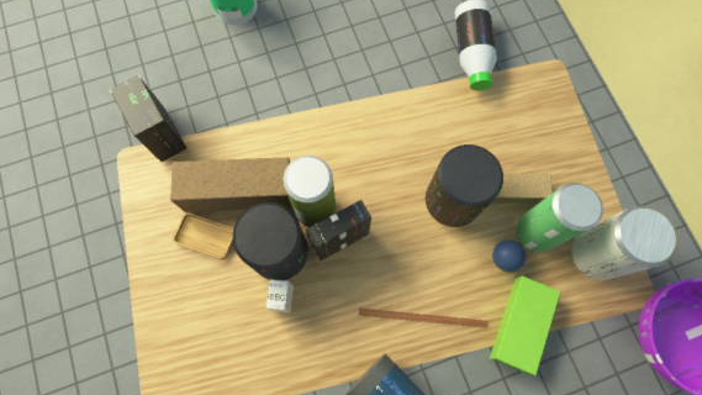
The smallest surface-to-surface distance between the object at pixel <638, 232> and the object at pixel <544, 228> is 0.020 metres.
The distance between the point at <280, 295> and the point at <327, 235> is 0.091 metres.
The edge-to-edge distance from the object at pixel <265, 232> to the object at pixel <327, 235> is 0.005 metres.
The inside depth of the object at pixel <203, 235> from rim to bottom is 0.008 metres.
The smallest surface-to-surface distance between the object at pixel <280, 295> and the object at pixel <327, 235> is 0.045 metres.
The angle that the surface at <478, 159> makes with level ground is 0 degrees.
